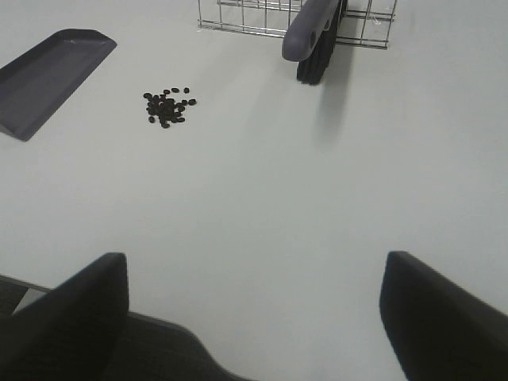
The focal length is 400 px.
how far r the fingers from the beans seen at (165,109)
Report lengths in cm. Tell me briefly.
Approximately 42.9 centimeters.

